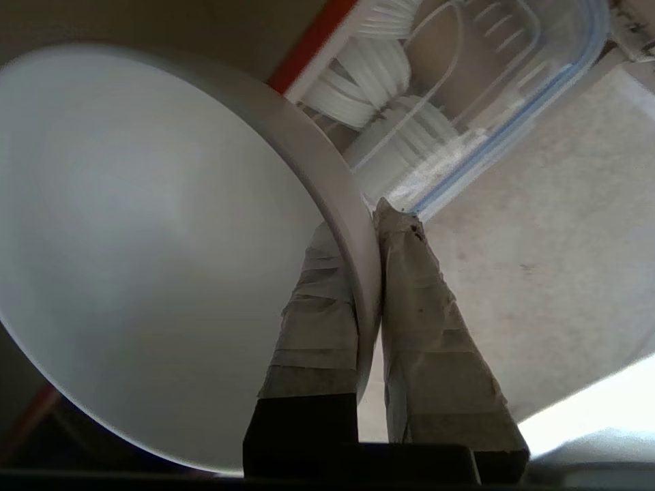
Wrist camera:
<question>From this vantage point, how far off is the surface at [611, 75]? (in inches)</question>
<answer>Maybe 21.5 inches.</answer>
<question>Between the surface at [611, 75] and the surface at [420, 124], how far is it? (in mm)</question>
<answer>My estimate is 347 millimeters.</answer>
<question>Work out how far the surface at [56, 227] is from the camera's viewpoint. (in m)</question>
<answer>I'd say 0.141 meters.</answer>
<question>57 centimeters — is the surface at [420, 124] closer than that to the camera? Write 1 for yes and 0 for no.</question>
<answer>1</answer>
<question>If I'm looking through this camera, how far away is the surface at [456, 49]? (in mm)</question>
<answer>It's roughly 347 millimeters from the lens.</answer>
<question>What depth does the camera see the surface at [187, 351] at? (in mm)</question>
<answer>Close to 157 millimeters.</answer>
